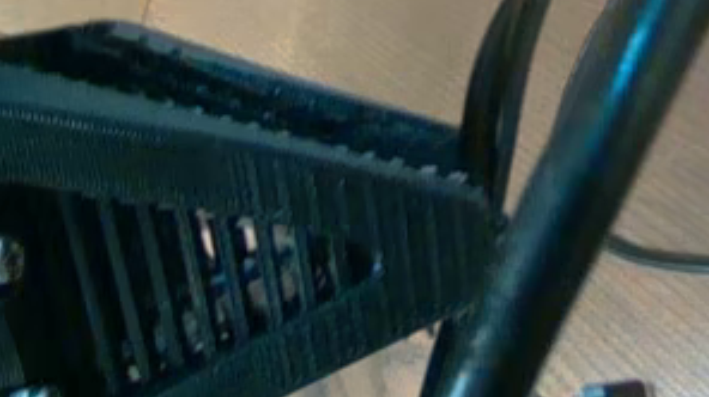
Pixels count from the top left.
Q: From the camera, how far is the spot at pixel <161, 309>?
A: Measured from the camera, the spot at pixel <161, 309> is 9.8 centimetres away.
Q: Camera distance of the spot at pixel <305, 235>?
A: The spot at pixel <305, 235> is at a depth of 9.4 centimetres.
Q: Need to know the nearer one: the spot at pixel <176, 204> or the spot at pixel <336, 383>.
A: Checking the spot at pixel <176, 204> against the spot at pixel <336, 383>, the one with less depth is the spot at pixel <176, 204>.
